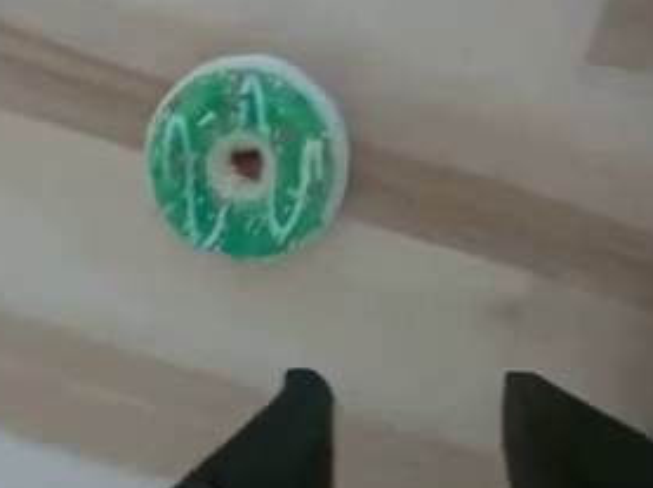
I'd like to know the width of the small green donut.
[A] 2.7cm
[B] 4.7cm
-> [B] 4.7cm
